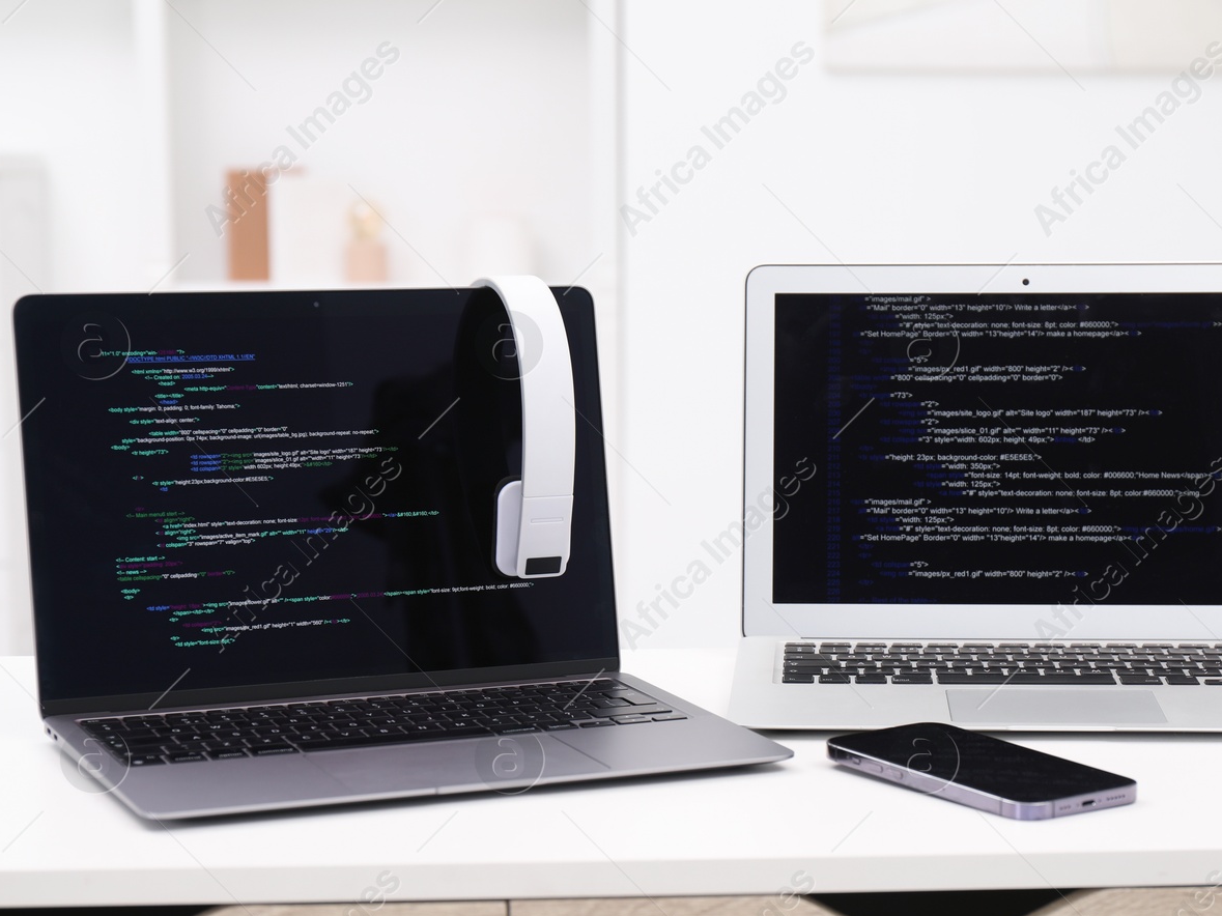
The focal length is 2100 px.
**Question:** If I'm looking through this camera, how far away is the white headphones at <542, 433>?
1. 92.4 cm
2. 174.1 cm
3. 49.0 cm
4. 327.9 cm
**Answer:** 1

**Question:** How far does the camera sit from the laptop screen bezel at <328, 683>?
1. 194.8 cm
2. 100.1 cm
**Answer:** 2

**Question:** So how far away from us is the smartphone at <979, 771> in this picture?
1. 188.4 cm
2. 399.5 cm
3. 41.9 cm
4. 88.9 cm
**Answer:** 4

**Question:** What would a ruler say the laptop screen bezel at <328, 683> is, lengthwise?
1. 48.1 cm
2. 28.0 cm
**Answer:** 2

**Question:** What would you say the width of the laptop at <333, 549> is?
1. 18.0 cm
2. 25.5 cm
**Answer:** 2

